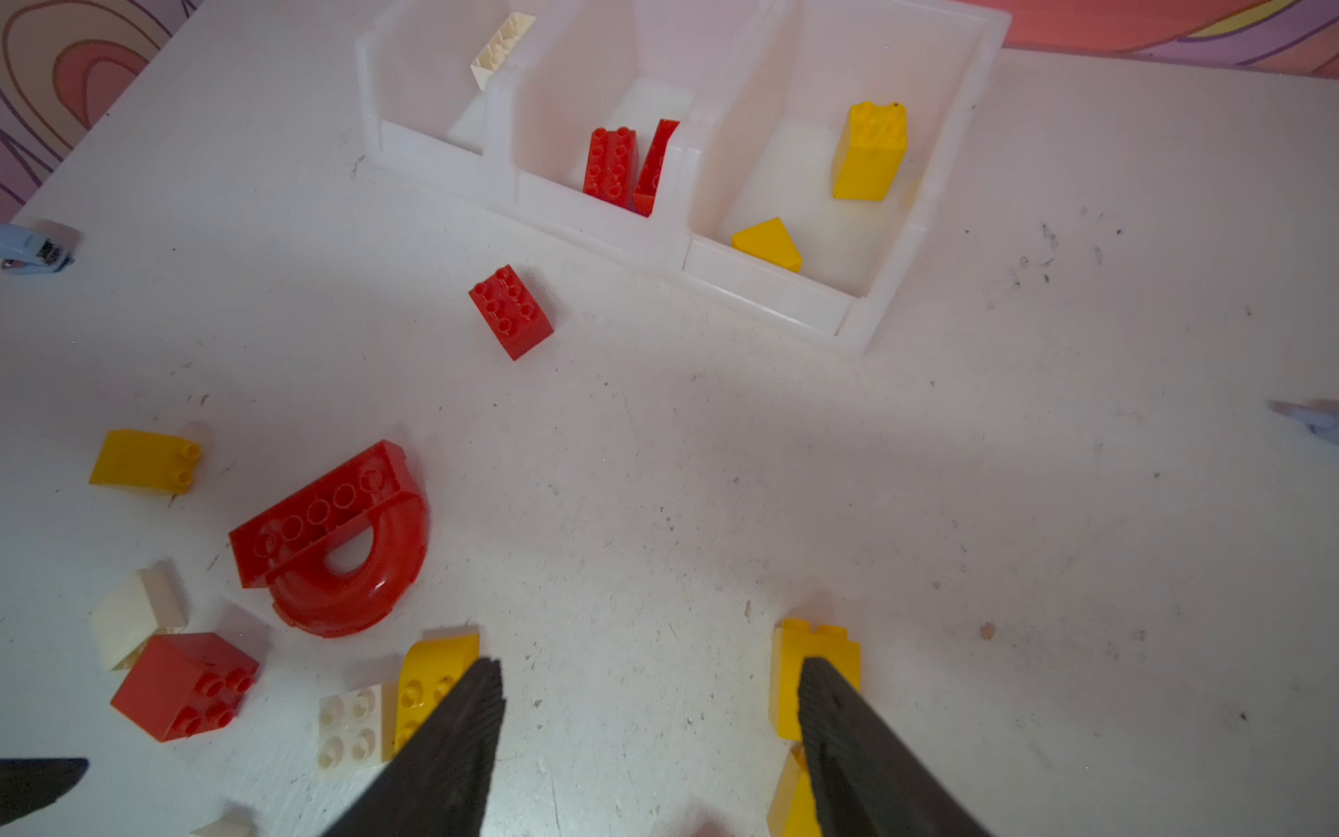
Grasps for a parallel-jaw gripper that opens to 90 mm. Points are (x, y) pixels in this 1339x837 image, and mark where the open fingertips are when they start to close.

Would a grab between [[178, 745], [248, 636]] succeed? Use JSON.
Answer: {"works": true}

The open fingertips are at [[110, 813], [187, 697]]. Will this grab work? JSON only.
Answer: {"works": false, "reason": "finger_hits_object"}

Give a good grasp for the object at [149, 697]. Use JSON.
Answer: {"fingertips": [[158, 766], [245, 597]]}

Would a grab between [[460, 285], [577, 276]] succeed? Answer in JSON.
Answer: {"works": false, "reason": "slips"}

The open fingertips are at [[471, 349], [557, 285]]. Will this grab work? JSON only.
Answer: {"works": true}

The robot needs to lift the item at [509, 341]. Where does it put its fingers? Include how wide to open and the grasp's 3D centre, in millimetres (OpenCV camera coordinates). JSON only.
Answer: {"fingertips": [[479, 340], [547, 292]], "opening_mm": 54, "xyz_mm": [-87, -62, 310]}

